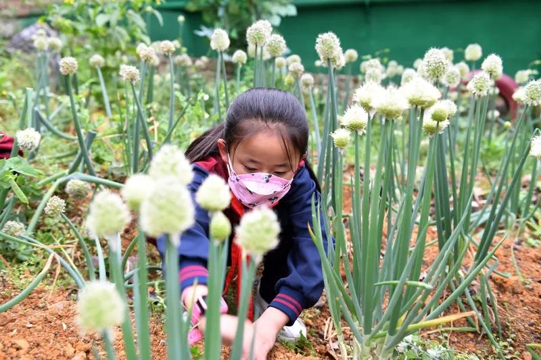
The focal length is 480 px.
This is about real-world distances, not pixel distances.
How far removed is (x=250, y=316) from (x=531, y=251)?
1206 millimetres

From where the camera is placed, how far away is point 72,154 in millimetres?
2139

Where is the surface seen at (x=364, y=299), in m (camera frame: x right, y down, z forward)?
(0.20, 0.25, 1.02)

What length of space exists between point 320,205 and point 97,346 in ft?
2.30

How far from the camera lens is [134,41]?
171 inches

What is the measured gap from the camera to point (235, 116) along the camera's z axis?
4.62 feet

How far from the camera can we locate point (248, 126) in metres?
1.36

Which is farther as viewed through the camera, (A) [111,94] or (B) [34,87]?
(A) [111,94]

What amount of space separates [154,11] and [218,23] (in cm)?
98

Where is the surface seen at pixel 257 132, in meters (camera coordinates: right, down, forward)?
(-0.03, -0.13, 1.33)

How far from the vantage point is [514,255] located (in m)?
1.92

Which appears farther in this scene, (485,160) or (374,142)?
(485,160)

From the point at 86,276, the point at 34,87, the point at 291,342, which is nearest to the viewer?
the point at 291,342

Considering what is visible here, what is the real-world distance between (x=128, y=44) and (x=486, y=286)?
118 inches

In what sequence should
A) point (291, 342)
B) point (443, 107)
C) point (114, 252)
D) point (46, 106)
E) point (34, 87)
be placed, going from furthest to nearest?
1. point (34, 87)
2. point (46, 106)
3. point (291, 342)
4. point (443, 107)
5. point (114, 252)

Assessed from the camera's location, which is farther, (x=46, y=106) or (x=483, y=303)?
(x=46, y=106)

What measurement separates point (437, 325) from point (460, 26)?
3.63 m

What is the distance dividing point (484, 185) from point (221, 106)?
1513 millimetres

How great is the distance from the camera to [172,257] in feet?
1.99

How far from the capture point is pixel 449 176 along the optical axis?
2.63 m

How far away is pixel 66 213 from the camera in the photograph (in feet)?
6.19

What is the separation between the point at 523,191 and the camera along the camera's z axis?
8.41ft

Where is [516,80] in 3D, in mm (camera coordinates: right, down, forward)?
(1304, -526, 2547)
